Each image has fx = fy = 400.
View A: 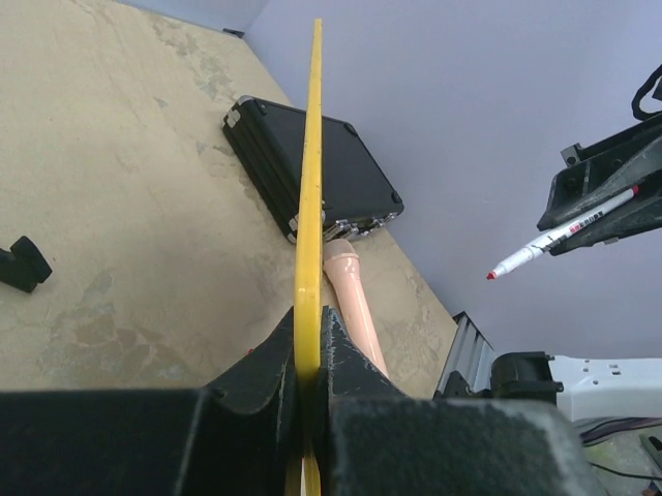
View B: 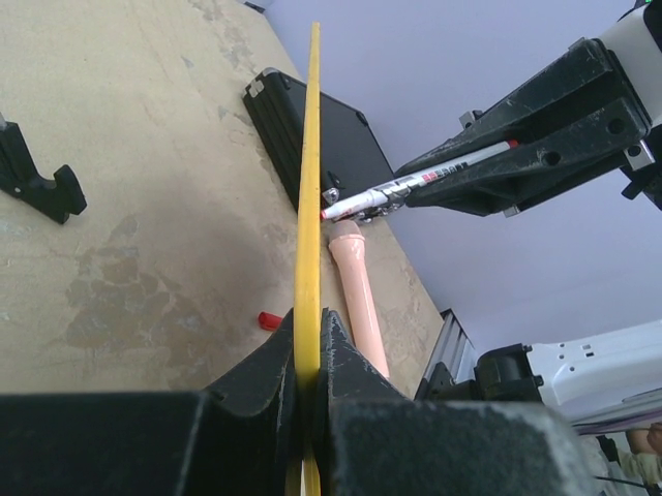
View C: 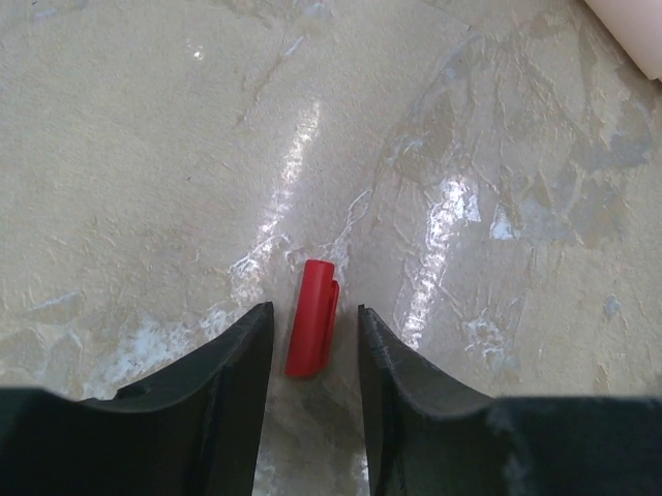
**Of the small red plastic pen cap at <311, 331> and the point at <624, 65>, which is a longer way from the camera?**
point at <624, 65>

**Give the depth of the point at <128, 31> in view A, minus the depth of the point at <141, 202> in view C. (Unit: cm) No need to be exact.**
37

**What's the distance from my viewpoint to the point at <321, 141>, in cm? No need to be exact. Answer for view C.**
16

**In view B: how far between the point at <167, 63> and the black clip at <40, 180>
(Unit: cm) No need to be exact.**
27

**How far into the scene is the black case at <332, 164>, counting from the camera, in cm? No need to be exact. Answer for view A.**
60

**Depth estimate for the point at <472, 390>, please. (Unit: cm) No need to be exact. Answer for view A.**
63

